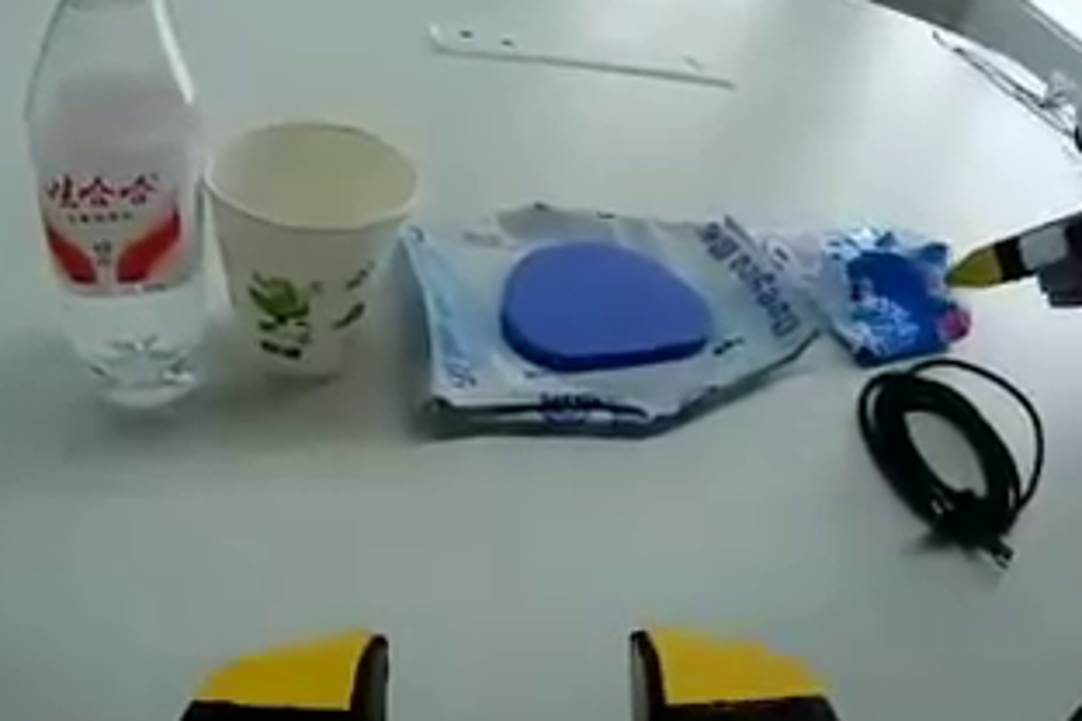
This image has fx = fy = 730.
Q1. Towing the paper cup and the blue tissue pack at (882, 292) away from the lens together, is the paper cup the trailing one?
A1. yes

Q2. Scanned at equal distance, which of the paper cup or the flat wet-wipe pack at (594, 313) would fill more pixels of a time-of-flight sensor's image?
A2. the flat wet-wipe pack

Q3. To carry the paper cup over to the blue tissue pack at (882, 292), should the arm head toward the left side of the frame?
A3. no

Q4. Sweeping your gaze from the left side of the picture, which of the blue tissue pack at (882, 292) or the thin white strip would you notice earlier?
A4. the thin white strip

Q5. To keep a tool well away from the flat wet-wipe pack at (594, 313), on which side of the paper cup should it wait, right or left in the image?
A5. left

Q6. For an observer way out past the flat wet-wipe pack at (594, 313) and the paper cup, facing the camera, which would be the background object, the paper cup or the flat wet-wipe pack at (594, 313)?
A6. the paper cup

